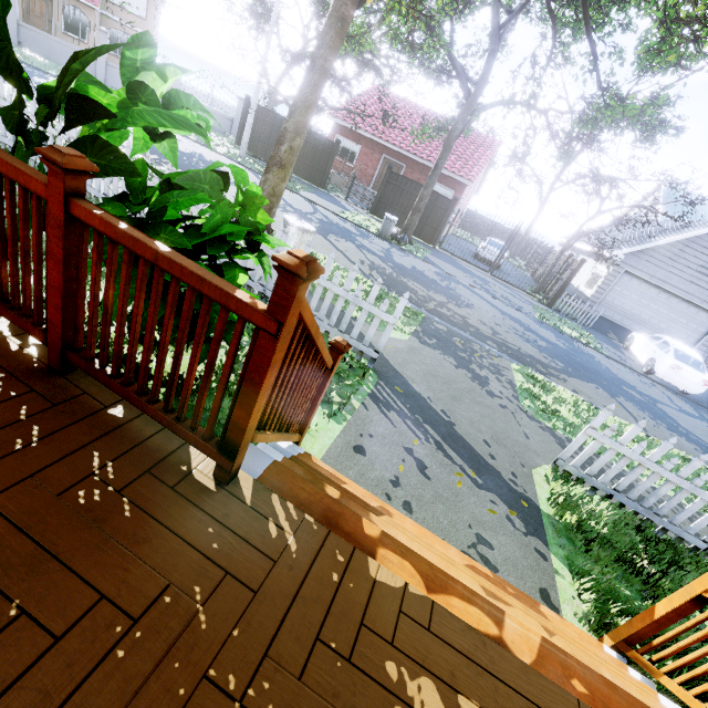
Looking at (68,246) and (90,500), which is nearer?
(90,500)

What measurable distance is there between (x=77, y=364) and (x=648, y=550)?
5789mm

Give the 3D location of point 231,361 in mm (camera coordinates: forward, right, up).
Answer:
(1448, -500, -29)

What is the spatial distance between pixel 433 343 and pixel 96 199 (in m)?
6.42

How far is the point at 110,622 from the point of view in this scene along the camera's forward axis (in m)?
1.15

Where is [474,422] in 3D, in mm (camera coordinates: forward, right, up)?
(5078, 1722, -976)

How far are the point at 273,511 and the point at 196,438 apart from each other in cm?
51

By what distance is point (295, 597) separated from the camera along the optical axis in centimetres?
143

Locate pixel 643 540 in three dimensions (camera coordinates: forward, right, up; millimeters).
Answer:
(4215, 3444, -2219)

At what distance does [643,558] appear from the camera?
147 inches

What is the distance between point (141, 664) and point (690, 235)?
23.3 m

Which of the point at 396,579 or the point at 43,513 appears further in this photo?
the point at 396,579

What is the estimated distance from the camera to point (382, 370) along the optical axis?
5.25 meters

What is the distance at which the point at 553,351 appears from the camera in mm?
11133

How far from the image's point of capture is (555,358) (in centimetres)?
1046

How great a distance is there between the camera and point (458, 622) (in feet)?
5.32

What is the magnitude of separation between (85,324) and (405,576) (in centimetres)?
353

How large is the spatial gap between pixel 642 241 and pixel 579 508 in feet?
65.7

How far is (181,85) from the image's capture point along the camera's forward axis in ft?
135

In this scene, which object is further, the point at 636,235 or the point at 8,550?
the point at 636,235

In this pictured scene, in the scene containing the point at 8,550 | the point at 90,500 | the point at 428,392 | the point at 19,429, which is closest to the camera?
the point at 8,550

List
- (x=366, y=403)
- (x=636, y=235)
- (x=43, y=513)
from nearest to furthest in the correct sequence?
1. (x=43, y=513)
2. (x=366, y=403)
3. (x=636, y=235)

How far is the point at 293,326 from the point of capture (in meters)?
1.48
